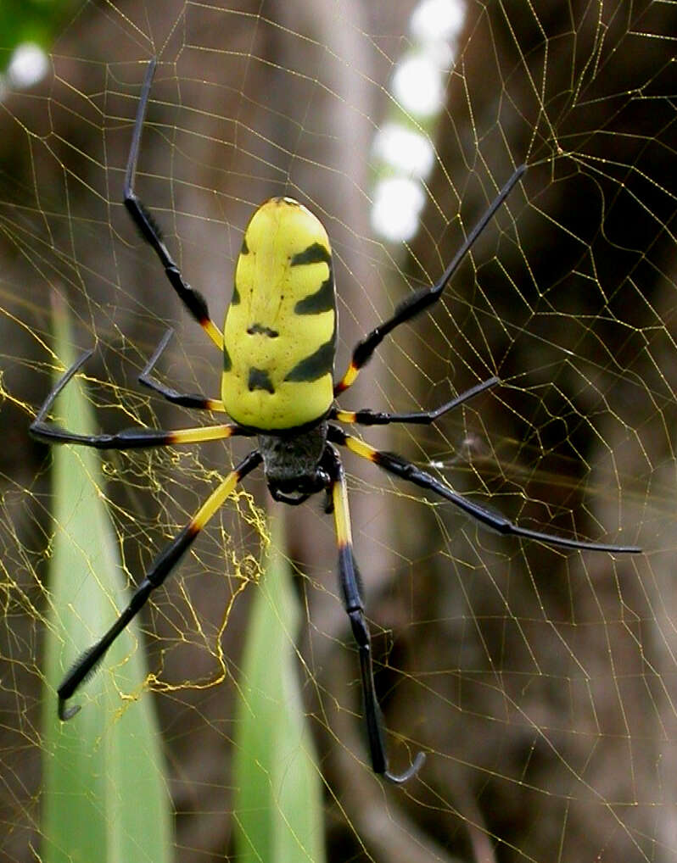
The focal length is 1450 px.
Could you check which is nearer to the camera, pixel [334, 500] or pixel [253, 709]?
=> The nearer one is pixel [253, 709].
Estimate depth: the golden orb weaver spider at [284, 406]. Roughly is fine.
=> 15 centimetres.
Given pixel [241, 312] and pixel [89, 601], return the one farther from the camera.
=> It would be pixel [89, 601].
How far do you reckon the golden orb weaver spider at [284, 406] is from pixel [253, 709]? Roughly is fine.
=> About 3 centimetres apart.
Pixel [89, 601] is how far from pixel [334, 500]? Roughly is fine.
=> I'd say 3 centimetres.
